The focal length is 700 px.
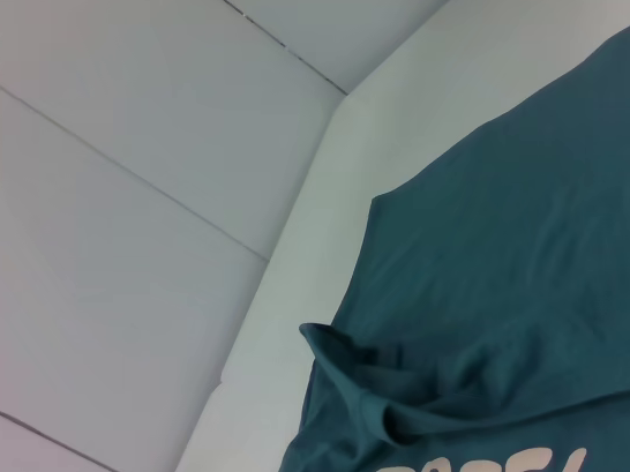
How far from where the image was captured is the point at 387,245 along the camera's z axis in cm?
72.9

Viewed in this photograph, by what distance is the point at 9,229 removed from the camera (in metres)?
0.912

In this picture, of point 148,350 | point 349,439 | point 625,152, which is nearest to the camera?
point 625,152

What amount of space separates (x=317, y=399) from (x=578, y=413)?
0.292 metres

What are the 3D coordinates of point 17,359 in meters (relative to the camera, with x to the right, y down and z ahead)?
(-0.365, 0.152, 0.864)

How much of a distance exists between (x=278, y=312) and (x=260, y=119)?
1.323 ft

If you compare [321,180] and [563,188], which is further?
[321,180]

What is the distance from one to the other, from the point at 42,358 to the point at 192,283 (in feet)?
0.753

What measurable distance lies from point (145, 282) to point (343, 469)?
521 mm

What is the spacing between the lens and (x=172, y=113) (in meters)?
1.095

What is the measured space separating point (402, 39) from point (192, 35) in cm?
34.6

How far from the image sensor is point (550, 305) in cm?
45.4

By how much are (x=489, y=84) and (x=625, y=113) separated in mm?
251

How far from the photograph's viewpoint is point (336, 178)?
3.382 feet

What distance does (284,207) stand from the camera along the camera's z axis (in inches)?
45.11

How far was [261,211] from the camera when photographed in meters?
1.121

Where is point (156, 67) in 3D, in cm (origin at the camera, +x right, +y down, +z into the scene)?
(-25.1, -26.7, 110.6)

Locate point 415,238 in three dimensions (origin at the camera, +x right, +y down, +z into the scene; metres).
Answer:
(0.098, 0.002, 0.679)

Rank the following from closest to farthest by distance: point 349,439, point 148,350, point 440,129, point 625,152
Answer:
point 625,152 → point 349,439 → point 440,129 → point 148,350

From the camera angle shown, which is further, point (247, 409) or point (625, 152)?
point (247, 409)

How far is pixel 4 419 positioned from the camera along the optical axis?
83.4 cm

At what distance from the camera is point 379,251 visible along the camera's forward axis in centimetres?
73.8
